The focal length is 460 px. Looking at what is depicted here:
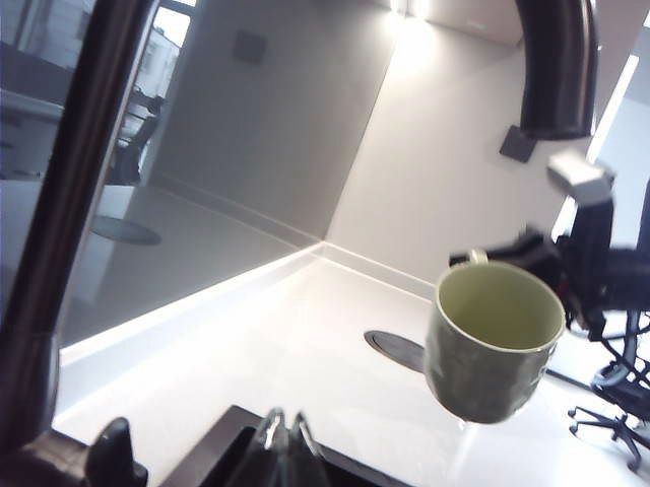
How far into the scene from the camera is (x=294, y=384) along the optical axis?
581 millimetres

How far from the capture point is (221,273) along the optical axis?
0.693m

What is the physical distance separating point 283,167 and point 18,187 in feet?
1.777

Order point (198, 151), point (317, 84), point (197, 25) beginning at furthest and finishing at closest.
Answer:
point (317, 84)
point (198, 151)
point (197, 25)

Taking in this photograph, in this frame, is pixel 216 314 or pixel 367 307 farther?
pixel 367 307

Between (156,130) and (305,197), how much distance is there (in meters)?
0.598

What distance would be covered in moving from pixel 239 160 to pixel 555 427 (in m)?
0.666

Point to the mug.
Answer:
(493, 340)

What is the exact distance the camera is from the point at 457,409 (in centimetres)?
35.4

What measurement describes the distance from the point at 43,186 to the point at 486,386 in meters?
0.294

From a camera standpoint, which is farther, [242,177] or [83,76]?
[242,177]

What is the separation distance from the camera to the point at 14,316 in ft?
0.688

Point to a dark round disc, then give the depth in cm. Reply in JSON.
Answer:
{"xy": [396, 350], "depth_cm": 84.2}

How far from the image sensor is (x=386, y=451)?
1.659ft

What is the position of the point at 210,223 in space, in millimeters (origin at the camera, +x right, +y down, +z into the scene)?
(-160, -27, 600)

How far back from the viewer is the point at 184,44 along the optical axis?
42.4cm

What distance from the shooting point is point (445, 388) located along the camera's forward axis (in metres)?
0.353

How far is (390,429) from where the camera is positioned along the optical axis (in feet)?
1.829

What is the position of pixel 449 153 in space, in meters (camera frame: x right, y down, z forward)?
(0.336, -0.265, 1.341)
